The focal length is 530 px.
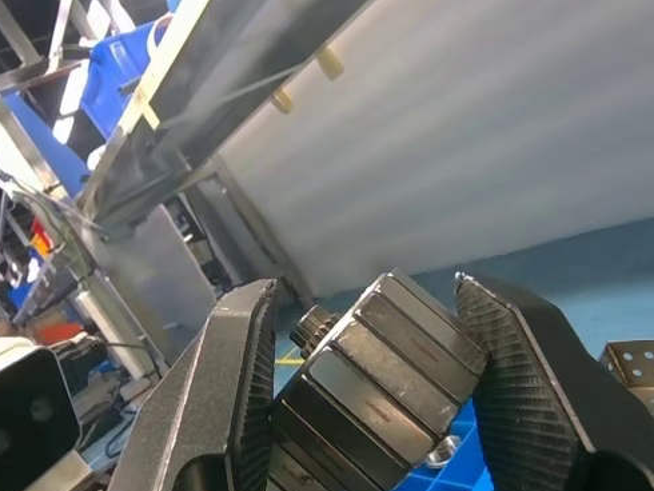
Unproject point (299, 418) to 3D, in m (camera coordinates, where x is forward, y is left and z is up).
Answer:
(0.090, 0.005, -0.029)

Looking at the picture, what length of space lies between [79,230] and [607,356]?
0.85 meters

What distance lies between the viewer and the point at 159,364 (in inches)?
40.51

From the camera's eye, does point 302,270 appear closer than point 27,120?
No

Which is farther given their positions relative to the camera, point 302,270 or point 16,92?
point 302,270

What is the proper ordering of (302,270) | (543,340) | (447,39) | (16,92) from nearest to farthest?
(543,340) → (447,39) → (16,92) → (302,270)

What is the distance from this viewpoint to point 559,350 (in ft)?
0.25

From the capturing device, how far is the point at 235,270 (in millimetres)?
1314

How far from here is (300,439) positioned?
0.09 metres

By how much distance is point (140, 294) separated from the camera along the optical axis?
39.62 inches

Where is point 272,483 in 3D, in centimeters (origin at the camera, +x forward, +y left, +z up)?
(9.4, 1.0, -4.3)

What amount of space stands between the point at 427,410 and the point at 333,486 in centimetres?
2.1

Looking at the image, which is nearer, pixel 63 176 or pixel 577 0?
pixel 577 0

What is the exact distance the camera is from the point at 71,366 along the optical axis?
0.19 meters

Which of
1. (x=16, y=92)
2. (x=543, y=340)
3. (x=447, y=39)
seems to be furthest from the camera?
(x=16, y=92)

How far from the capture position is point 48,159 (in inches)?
35.95

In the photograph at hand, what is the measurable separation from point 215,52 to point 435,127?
1.204 feet

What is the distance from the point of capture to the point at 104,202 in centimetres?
86.8

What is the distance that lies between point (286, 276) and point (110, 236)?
0.39 metres

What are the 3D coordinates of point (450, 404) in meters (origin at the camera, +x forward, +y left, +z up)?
(0.088, -0.020, -0.026)

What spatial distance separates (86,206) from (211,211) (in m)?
0.38

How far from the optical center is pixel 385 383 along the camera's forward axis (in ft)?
0.29

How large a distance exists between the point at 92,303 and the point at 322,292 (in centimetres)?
46.3
